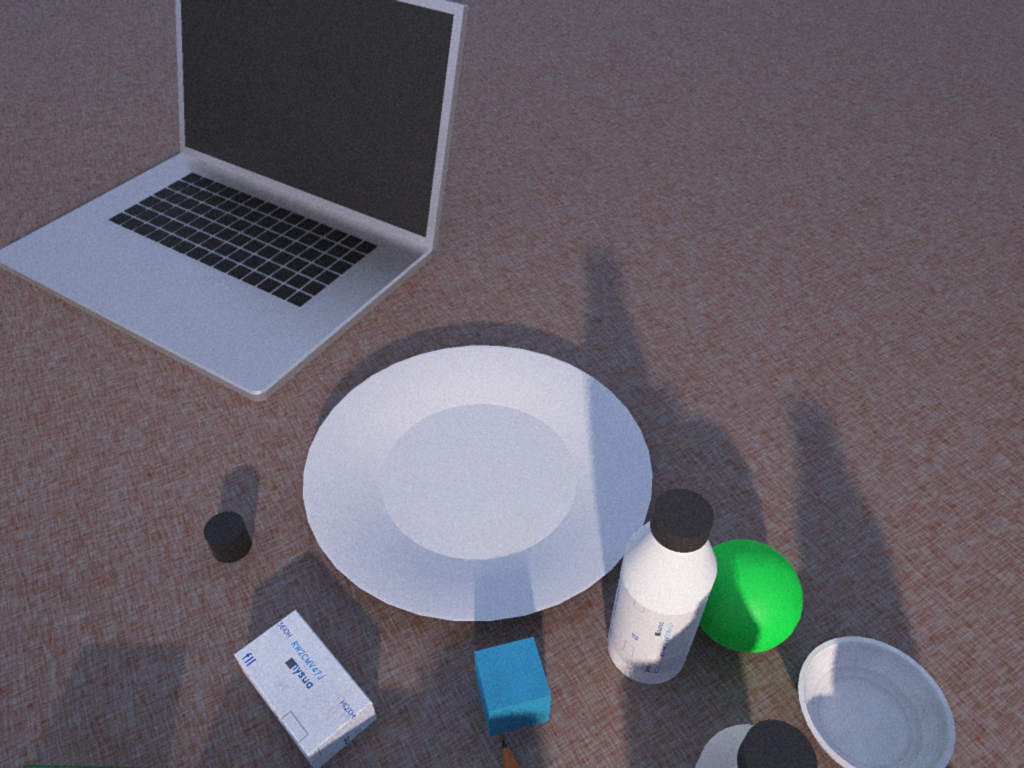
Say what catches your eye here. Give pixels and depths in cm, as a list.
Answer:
- laptop [271, 186]: 84.1 cm
- bottle [663, 588]: 39.6 cm

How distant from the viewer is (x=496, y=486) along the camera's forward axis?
22.32 inches

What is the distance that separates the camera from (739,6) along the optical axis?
4.150ft

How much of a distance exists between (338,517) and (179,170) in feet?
1.75

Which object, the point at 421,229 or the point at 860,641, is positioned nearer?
the point at 860,641

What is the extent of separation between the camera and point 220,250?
2.484 ft

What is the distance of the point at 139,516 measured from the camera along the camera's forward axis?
55.1 centimetres

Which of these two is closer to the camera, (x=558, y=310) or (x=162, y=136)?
(x=558, y=310)

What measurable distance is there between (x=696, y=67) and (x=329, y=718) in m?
0.99

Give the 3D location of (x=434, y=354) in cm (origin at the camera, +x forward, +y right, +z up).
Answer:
(64.4, -6.5, 2.5)

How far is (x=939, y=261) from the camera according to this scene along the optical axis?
0.77 m

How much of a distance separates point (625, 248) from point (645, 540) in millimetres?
446

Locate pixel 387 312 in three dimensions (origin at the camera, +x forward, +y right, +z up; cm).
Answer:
(71.2, -11.5, 6.6)

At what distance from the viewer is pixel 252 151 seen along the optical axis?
837 millimetres

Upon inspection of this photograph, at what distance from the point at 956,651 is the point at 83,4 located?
1470mm

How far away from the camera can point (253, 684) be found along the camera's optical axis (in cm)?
45.9

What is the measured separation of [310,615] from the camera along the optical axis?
0.50 meters
